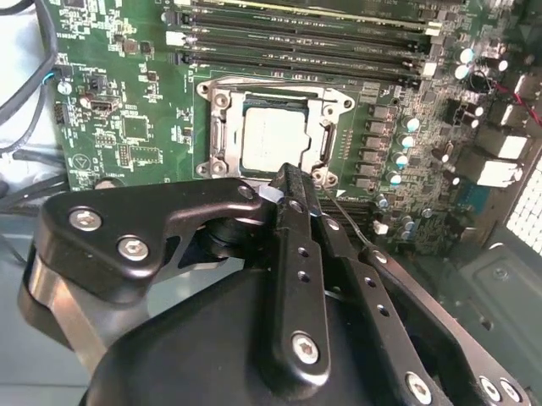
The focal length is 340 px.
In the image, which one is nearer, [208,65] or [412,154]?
[208,65]

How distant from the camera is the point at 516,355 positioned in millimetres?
182

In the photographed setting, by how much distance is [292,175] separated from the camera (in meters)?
0.155

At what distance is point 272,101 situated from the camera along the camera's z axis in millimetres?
220

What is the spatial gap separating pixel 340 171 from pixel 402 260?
0.097 metres

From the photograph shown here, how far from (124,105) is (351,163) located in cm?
16.2

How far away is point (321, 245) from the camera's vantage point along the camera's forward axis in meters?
0.113

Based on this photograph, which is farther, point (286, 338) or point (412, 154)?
point (412, 154)

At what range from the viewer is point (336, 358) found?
0.071m

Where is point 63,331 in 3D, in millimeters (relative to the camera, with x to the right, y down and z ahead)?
(-43, 27, 69)

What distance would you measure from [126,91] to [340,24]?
141 mm

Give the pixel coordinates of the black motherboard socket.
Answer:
(220, 143)

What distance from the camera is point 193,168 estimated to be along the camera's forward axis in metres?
0.244

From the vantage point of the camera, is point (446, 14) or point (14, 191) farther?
point (14, 191)

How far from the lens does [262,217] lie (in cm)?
11.6

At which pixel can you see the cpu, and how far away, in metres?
(276, 139), 0.227 metres

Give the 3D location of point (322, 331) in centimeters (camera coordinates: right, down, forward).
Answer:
(1.1, 2.7, 6.8)

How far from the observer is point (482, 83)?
0.210 m

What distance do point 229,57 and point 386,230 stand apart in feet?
0.548
